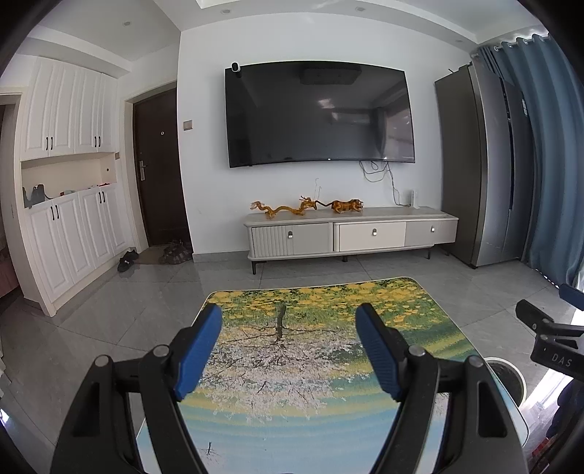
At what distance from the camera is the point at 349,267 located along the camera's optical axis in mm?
1710

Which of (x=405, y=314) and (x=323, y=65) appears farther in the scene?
(x=323, y=65)

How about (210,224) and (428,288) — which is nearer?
(428,288)

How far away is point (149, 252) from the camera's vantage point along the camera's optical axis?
2.396 meters

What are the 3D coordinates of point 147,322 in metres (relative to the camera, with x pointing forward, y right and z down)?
(1.154, -0.895, 0.489)

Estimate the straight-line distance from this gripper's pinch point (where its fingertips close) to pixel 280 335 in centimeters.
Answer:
33.9

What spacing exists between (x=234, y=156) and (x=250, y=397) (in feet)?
5.504

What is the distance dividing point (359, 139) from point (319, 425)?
1834 mm

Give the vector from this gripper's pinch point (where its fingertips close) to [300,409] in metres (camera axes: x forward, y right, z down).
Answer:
(0.136, 0.018, 0.208)

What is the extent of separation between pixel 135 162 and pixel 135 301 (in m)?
1.898

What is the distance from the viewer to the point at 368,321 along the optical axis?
0.095 meters

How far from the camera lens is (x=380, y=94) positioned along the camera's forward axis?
1450mm

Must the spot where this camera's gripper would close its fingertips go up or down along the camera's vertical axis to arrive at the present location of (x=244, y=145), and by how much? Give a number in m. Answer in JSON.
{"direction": "up", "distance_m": 0.820}

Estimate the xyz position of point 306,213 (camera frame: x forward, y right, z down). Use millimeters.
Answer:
(1733, 138, -251)

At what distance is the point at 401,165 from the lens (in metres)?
1.724

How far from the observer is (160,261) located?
208.1 centimetres

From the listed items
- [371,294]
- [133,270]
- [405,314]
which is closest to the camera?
[405,314]

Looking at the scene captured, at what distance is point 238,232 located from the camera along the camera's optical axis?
190.8 centimetres

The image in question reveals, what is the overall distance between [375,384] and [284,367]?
160 millimetres

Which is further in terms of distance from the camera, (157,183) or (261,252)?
(157,183)

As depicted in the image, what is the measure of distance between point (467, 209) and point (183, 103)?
265.3 cm

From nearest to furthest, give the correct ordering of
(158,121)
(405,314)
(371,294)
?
(405,314) → (371,294) → (158,121)

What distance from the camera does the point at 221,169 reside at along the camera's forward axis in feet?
5.689

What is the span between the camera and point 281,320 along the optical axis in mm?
484

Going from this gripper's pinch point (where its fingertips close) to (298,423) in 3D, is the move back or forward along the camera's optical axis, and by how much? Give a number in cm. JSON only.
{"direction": "forward", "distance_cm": 11.3}

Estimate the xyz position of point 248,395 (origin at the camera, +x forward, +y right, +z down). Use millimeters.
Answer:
(295, -65, 238)

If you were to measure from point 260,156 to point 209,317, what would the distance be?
5.625 ft
